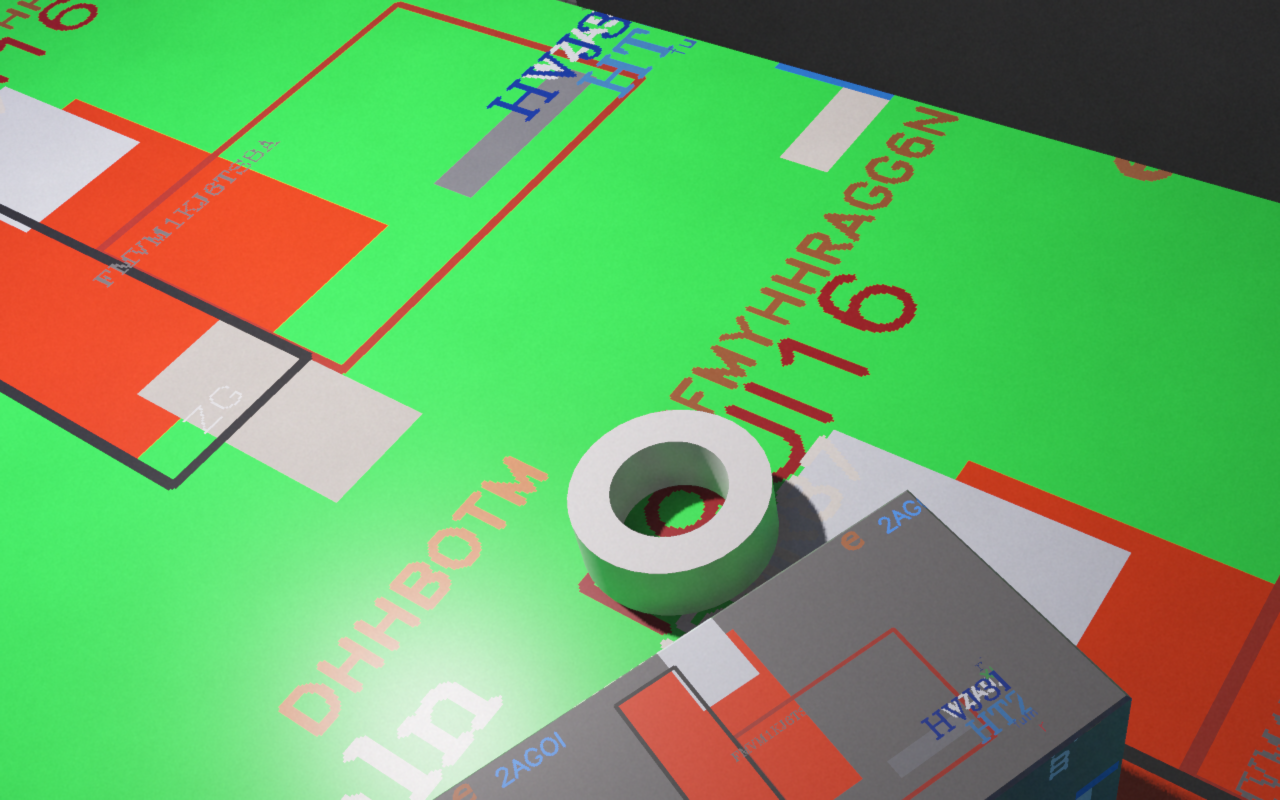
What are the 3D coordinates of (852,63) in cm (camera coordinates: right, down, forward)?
(13.9, -21.9, 97.1)

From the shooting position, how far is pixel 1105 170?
1.552 feet

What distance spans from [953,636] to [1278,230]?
222 mm

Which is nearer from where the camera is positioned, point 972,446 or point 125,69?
point 972,446

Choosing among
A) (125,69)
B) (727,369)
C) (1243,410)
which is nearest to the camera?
(1243,410)

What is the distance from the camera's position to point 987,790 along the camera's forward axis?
0.268m

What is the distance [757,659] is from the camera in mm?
294

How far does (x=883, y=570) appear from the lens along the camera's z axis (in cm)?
30.3

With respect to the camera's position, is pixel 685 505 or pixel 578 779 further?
pixel 685 505

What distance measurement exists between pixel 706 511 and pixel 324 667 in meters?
0.110

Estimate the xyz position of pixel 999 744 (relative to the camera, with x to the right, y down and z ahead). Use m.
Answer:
(0.066, 0.063, 0.274)

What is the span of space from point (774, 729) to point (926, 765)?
2.9 cm

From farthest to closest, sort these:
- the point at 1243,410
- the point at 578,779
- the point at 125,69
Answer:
1. the point at 125,69
2. the point at 1243,410
3. the point at 578,779

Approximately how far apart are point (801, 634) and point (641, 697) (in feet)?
0.112

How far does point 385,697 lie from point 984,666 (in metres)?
0.168

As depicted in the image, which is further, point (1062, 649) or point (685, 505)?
point (685, 505)

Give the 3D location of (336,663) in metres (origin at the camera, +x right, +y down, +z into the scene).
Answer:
(-0.080, 0.070, 0.395)

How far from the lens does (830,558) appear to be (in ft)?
1.007

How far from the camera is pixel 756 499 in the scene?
38.4cm

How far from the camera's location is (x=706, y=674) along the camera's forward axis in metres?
0.294

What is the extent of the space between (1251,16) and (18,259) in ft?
2.009

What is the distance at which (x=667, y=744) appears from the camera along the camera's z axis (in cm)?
28.5

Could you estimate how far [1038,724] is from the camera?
0.902 ft
